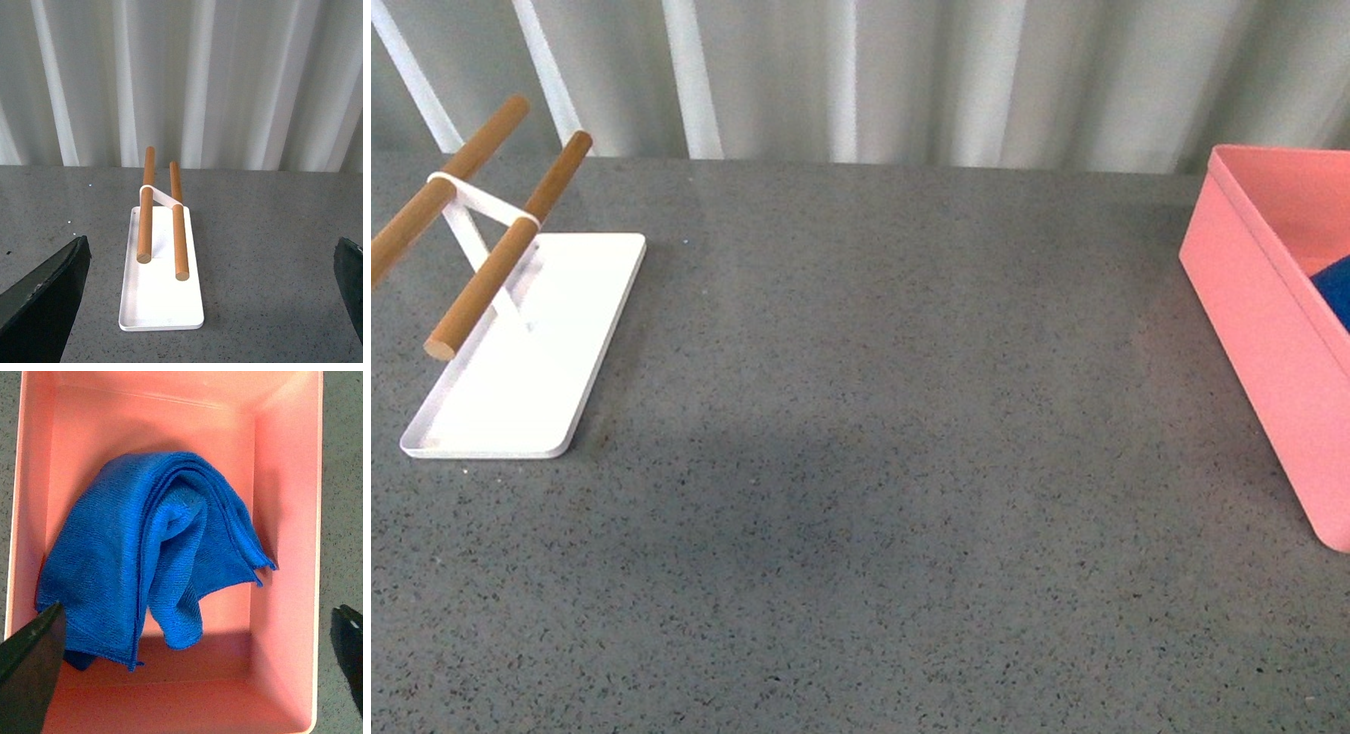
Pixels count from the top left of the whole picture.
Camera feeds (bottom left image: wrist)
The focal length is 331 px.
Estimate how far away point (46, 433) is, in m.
0.305
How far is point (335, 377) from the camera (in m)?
0.425
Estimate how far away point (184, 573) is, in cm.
28.6
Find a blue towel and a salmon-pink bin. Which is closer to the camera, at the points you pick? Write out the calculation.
Blue towel: at (149, 552), depth ≈ 26.9 cm
Salmon-pink bin: at (289, 544), depth ≈ 31.3 cm
Compare the depths: 26.9 < 31.3
Closer to the camera: blue towel
